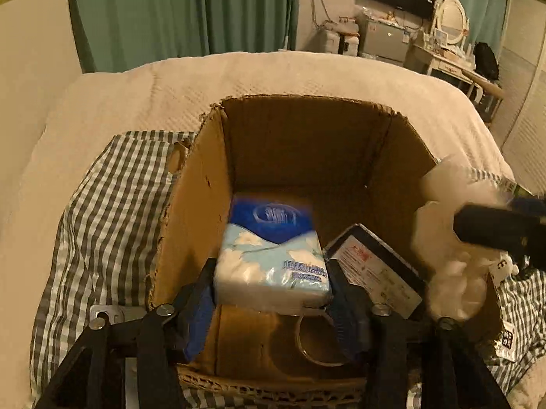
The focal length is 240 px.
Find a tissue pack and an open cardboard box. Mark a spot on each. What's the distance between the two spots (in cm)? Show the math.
Tissue pack: pixel (271, 256), depth ≈ 10.0 cm
Open cardboard box: pixel (312, 139), depth ≈ 27.2 cm
Difference in the image plane ≈ 10.6 cm
Depth difference = 27.2 − 10.0 = 17.2 cm
Distance = √(difference in the image plane² + depth difference²) = √(10.6² + 17.2²) = 20.2 cm
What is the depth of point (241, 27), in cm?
178.6
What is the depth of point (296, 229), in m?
0.118
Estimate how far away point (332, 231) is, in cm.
29.0
